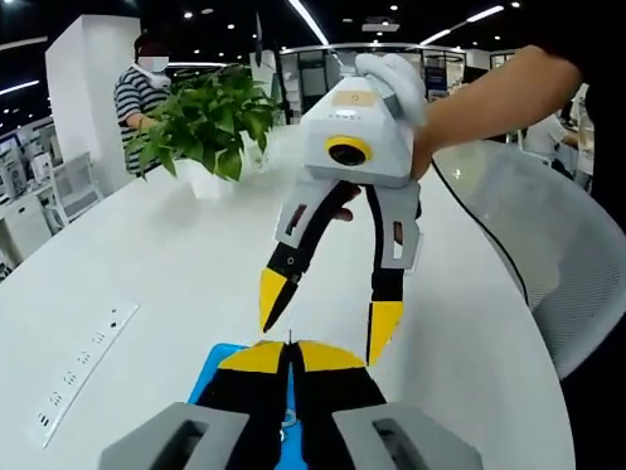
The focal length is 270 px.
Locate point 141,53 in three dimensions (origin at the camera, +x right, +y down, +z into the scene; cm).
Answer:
(-90.1, -97.5, 95.6)

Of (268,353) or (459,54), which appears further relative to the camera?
(459,54)

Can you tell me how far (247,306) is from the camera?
0.340 m

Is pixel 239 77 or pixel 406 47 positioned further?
pixel 406 47

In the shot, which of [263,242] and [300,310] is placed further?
[263,242]

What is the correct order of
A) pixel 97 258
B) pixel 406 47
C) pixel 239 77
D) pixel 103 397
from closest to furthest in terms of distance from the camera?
1. pixel 103 397
2. pixel 97 258
3. pixel 239 77
4. pixel 406 47

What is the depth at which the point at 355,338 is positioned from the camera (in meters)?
0.288

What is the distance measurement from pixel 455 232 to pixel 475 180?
16.7 centimetres

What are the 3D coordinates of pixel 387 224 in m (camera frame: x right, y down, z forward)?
(0.052, -0.007, 0.182)

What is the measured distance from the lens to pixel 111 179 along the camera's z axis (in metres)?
2.264

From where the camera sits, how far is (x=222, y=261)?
17.05 inches

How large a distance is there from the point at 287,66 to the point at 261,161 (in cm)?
570.5

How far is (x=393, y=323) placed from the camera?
0.566ft

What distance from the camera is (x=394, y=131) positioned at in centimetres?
13.6

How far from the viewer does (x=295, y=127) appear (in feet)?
5.175

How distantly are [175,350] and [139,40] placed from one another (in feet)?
5.182

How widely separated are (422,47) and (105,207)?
637.0 centimetres

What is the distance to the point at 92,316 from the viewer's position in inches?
12.05

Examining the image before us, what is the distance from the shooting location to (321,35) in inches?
177.08

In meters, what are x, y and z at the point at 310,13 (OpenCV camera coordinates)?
(0.063, -3.940, 3.537)

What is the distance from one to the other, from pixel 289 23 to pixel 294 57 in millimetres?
1246

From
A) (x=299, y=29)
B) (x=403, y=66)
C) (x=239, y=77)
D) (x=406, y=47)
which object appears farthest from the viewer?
(x=406, y=47)

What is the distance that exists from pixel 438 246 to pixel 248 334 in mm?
331
